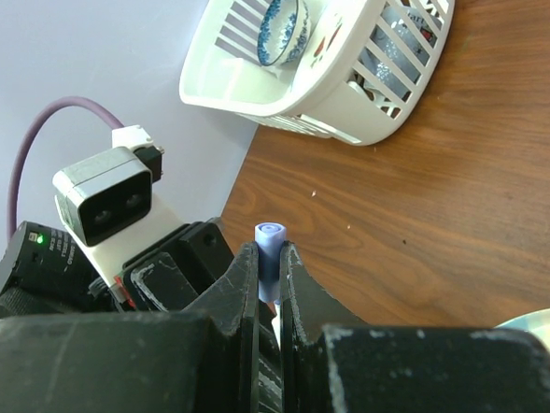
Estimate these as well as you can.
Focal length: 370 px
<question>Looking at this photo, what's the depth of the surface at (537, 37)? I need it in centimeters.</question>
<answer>34.9 cm</answer>
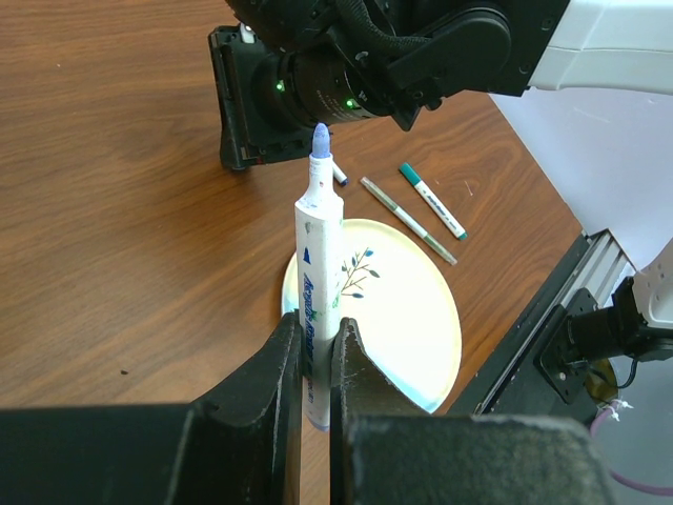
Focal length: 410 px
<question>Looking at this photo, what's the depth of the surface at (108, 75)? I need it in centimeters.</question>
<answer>36.7 cm</answer>
